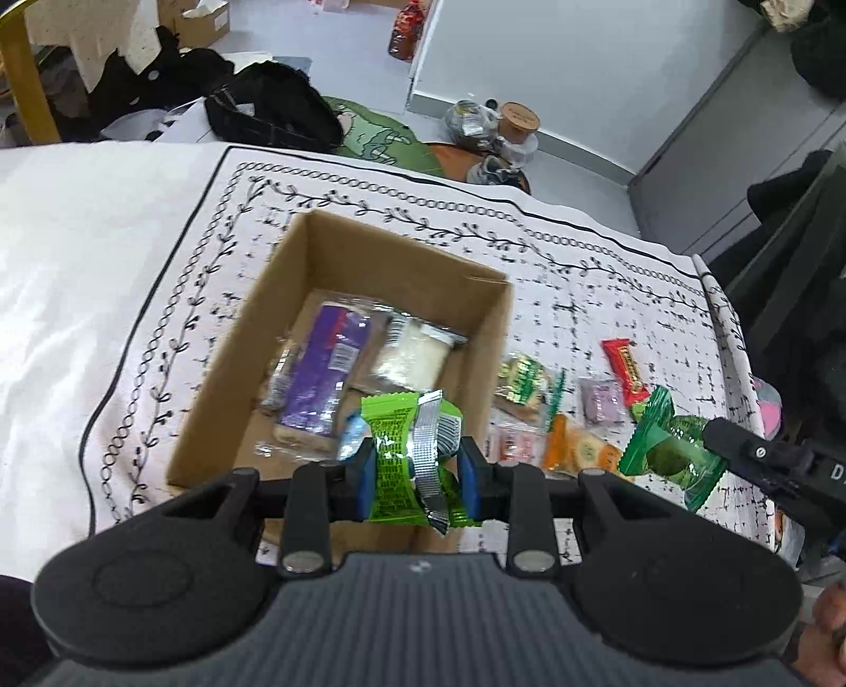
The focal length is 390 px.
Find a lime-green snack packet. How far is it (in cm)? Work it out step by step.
Location: (415, 430)
Opposite edges: (413, 392), (421, 524)
Apparent size = √((421 − 413)² + (524 − 392)²) = 132 px
Physical size ≈ 5.0 cm
Distance from the camera = focal length × physical size ÷ apparent size = 390 × 5.0 ÷ 132 = 14.8 cm
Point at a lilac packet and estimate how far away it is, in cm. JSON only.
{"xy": [339, 330], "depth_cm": 28.9}
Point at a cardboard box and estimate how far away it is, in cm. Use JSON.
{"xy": [324, 253], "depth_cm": 28.3}
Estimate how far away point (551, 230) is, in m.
0.425
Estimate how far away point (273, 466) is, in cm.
26.2
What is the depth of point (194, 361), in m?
0.280
